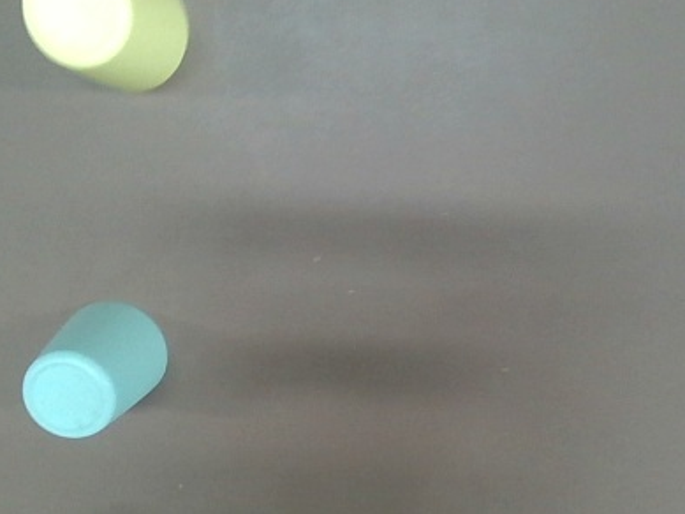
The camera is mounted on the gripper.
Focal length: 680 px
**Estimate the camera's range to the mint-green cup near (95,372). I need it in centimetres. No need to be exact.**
Roughly 39 cm

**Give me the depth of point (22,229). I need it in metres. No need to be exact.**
Roughly 0.46 m

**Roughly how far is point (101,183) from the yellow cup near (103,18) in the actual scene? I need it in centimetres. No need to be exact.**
Roughly 13 cm

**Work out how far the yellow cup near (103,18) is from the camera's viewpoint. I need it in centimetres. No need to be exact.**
Roughly 35 cm

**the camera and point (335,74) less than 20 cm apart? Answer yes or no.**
No

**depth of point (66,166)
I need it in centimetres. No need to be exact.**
Roughly 45 cm

